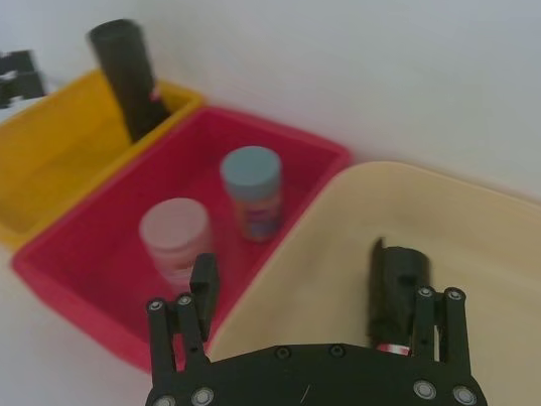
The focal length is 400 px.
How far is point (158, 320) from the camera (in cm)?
14.0
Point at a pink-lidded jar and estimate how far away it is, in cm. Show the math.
Pixel: (175, 233)
Edge pixels: (151, 257), (210, 228)
Size in pixels = √((210 - 151)² + (257 - 228)²) = 66 px
Actual size ≈ 4.8 cm
Distance from the camera = focal length × actual size / size in pixels = 400 × 4.8 / 66 = 29.1 cm
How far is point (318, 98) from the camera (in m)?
0.380
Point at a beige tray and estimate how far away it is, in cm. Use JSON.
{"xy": [527, 261], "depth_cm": 32.2}
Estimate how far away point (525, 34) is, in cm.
24.5
